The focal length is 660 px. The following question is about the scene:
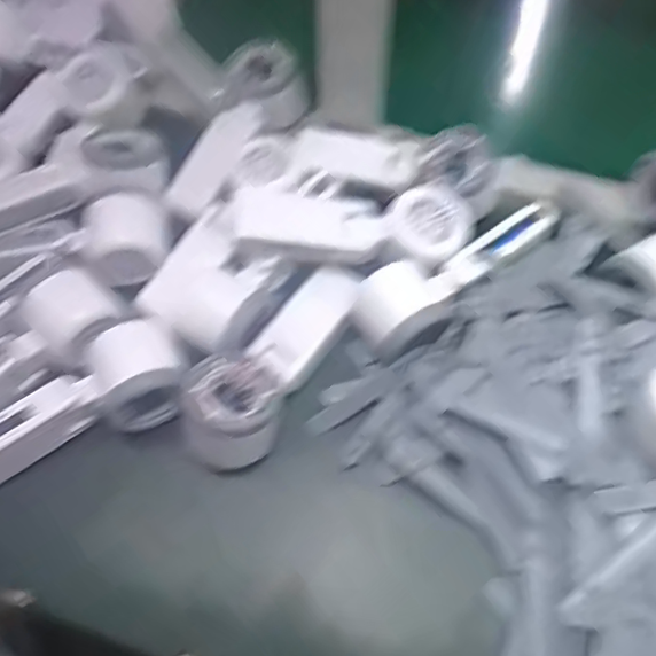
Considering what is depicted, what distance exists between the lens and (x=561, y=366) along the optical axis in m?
0.426

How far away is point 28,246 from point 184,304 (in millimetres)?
116

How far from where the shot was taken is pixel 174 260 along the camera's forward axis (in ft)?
1.550

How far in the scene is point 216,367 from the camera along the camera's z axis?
41.1 centimetres

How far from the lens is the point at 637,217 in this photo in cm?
51.8

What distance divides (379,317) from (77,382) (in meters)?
0.205

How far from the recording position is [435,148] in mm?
497

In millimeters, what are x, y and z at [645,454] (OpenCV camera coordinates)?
(193, 77, 401)

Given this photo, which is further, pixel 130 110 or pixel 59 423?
pixel 130 110

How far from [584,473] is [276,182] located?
0.949ft

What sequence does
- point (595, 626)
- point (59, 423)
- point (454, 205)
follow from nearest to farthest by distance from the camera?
point (595, 626) → point (59, 423) → point (454, 205)

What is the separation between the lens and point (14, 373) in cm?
43.0

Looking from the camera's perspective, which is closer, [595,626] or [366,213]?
[595,626]

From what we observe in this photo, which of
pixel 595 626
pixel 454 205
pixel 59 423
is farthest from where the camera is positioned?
pixel 454 205

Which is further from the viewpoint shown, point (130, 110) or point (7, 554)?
point (130, 110)

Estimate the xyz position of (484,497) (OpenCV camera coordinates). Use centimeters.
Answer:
(9.8, 10.6, 41.3)

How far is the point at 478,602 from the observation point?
1.299 feet

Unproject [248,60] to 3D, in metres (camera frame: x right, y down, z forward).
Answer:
(-0.065, -0.218, 0.535)

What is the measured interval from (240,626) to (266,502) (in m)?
0.078

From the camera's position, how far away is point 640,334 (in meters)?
0.435

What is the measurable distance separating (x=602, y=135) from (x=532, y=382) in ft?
3.518

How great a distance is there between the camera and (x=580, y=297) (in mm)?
445

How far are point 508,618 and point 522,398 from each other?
0.130m
